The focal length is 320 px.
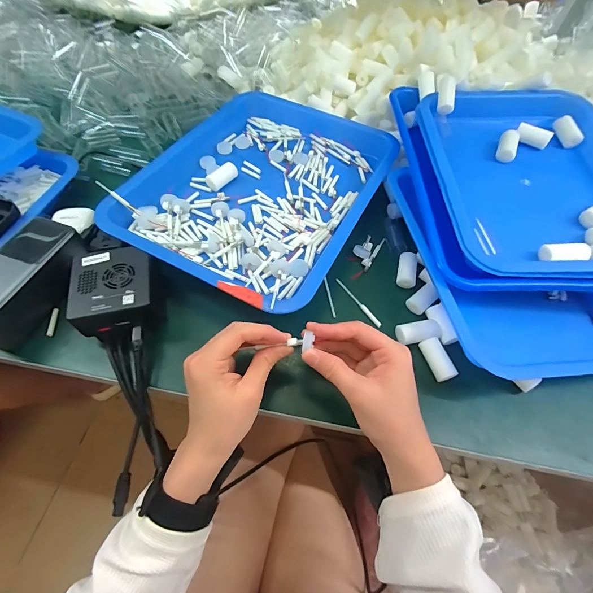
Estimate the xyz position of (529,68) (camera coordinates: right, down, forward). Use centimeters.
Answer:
(33.9, -33.1, 46.3)

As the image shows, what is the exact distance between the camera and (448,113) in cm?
41.4

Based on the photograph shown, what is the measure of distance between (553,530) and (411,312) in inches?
21.19

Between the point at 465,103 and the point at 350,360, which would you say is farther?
the point at 465,103

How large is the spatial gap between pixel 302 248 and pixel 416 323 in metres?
0.148

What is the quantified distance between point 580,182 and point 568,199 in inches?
1.45

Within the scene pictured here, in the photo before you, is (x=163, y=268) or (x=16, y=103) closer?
(x=163, y=268)

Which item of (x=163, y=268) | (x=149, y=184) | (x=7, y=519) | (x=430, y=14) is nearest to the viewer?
(x=163, y=268)

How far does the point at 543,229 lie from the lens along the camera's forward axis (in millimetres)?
349

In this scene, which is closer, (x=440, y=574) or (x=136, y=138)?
(x=440, y=574)

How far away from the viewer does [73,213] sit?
38.0 cm

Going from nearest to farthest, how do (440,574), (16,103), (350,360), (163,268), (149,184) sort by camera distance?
(440,574)
(350,360)
(163,268)
(149,184)
(16,103)

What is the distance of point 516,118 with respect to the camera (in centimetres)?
43.1

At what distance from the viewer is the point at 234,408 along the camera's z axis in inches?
9.75

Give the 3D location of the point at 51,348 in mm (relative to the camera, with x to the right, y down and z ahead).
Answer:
(-255, 54, 331)

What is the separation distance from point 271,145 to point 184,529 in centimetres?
46.0

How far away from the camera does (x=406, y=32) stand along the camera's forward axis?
18.86 inches

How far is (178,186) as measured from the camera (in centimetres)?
41.6

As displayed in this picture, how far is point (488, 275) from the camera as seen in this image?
31.4cm

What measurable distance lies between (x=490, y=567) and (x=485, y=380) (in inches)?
18.67

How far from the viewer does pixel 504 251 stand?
0.330m

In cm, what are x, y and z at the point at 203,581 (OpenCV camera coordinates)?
(-10.0, 30.5, 34.0)

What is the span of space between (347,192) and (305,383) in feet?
0.825
